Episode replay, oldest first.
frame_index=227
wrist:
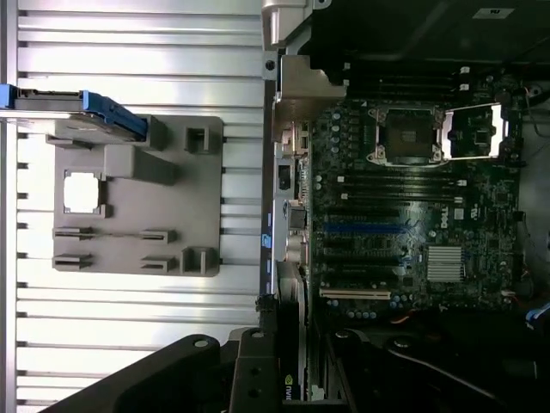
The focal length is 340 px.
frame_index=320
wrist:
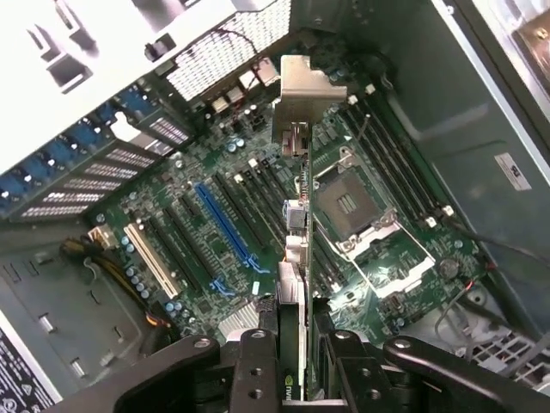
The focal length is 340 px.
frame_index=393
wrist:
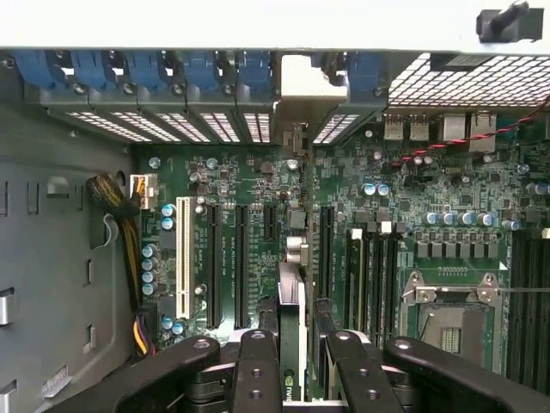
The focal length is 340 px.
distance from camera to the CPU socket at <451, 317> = 25.0 cm.
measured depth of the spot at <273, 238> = 24.3 cm.
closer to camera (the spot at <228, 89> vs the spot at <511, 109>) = The spot at <228, 89>.
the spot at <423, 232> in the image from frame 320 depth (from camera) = 34.9 cm.
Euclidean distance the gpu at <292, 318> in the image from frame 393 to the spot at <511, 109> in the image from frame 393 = 19.4 cm.
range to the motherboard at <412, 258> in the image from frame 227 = 42.3 cm.
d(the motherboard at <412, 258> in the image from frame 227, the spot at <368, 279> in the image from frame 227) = 6.2 cm.
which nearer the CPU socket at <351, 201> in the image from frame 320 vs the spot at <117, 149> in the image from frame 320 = The spot at <117, 149> in the image from frame 320.
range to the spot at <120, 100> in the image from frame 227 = 44.3 cm.
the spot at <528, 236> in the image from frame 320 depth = 26.5 cm.
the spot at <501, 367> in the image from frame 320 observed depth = 31.7 cm.
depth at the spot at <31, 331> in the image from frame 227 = 45.2 cm.
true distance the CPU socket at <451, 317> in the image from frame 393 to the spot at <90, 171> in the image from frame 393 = 26.5 cm.
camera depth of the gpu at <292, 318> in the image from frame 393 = 13.0 cm.
